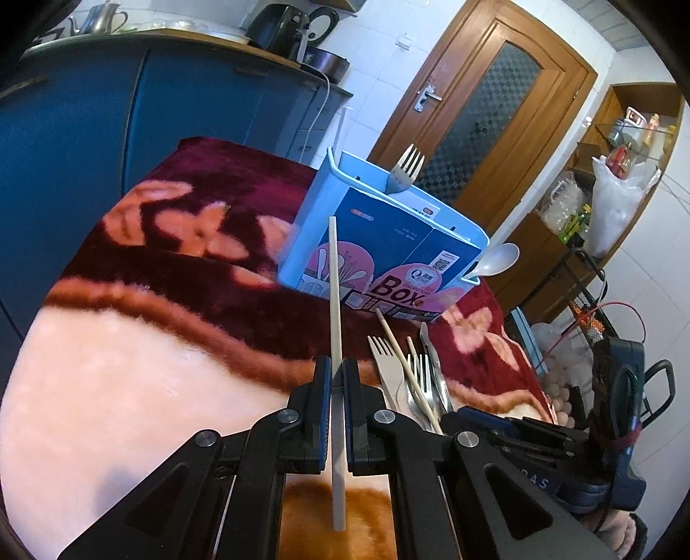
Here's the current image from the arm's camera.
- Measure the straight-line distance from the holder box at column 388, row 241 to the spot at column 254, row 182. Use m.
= 0.238
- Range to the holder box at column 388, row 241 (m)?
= 0.184
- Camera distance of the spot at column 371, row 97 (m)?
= 1.169
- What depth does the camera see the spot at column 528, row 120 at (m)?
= 0.933
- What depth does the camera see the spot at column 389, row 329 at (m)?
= 0.232
